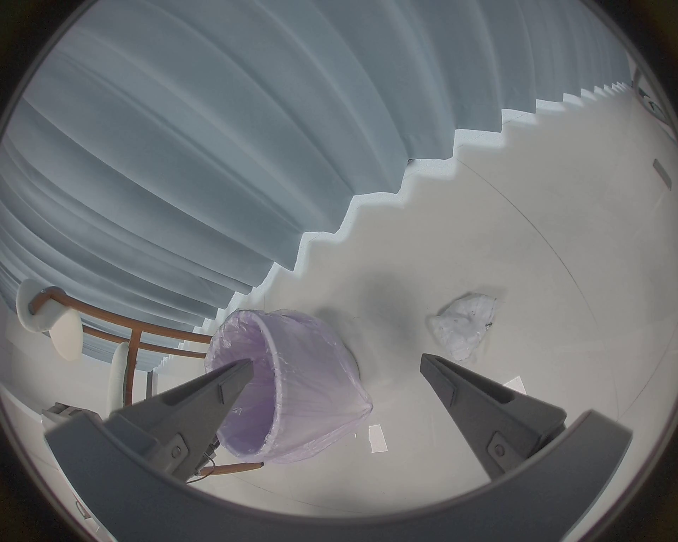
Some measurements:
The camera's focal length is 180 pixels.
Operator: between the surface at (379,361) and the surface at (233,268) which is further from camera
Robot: the surface at (233,268)
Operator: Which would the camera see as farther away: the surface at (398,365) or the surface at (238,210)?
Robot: the surface at (238,210)
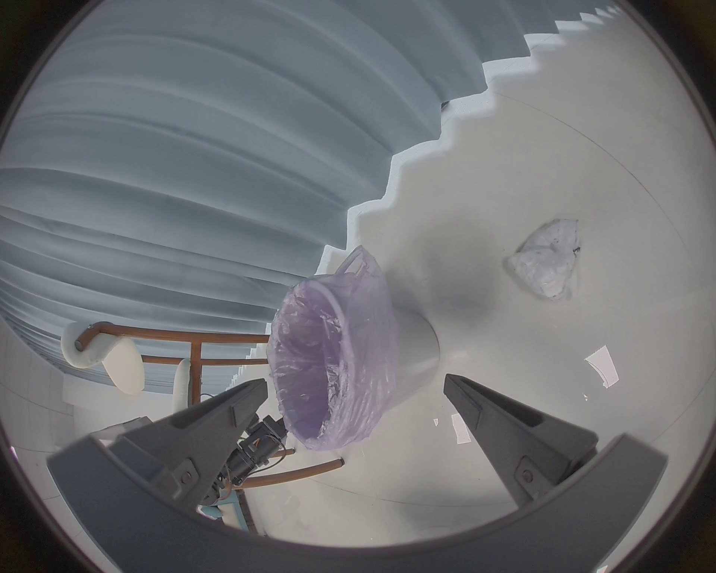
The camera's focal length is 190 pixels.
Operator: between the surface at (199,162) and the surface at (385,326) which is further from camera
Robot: the surface at (199,162)
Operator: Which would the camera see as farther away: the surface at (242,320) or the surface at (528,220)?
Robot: the surface at (242,320)
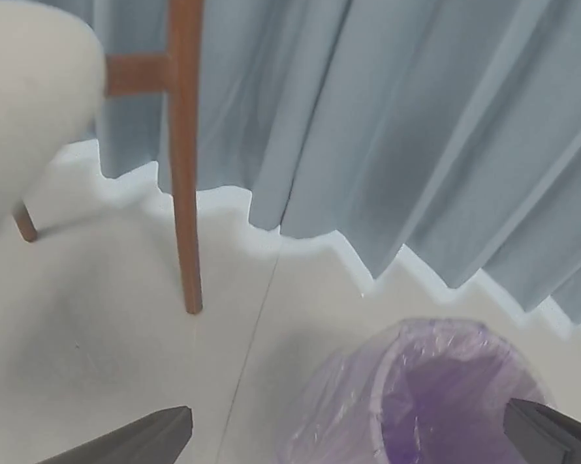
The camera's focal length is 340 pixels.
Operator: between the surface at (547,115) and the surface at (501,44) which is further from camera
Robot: the surface at (547,115)
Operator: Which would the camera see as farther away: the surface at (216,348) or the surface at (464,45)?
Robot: the surface at (216,348)
